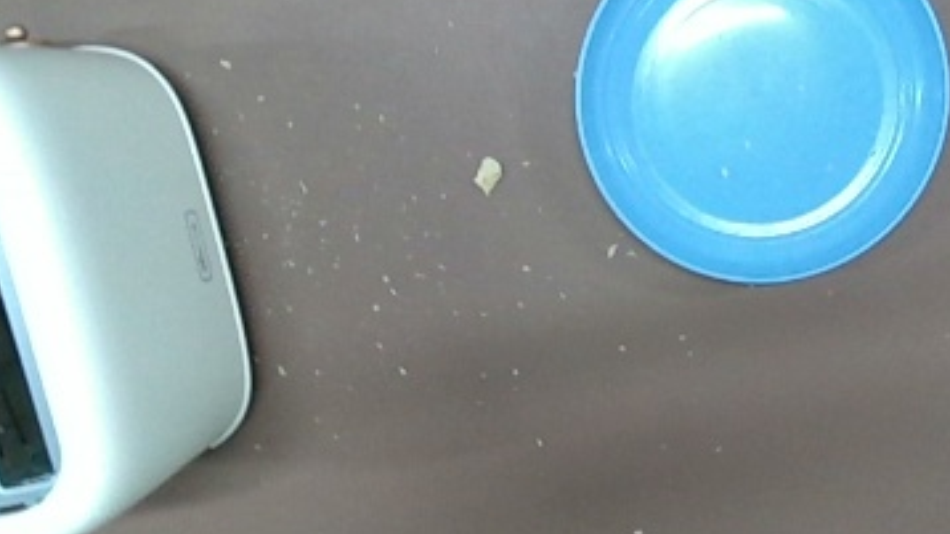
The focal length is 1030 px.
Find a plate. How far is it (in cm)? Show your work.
Pixel: (765, 75)
Endpoints: (577, 94), (948, 94)
Size in the image = 948 - 577 = 371 px
Actual size ≈ 19.9 cm
Distance from the camera = focal length · actual size / size in the image = 1030 · 19.9 / 371 = 55.2 cm
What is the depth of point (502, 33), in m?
0.566
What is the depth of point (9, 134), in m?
0.418
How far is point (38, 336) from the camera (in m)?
0.425
